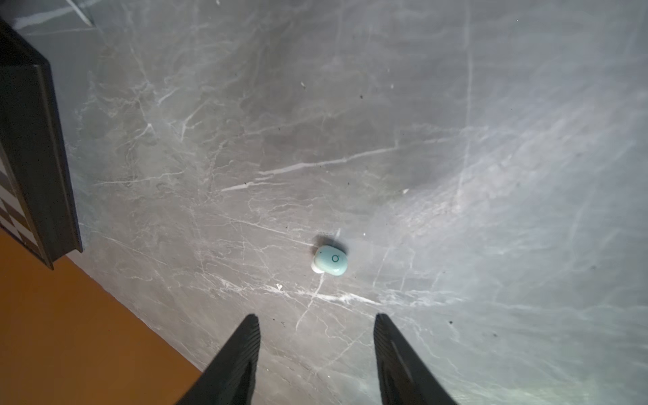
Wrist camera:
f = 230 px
Operator: How far forward along the tool axis does the light blue earbud at <330, 260> sit relative to the gripper's fingertips? Measure in mm. Roughly is fine.
Robot: It's 47 millimeters.
Operator: side-to-side offset of the light blue earbud at <330, 260> from fingertips
Measure in mm. Roughly is fine.
Robot: Roughly 10 millimeters right.
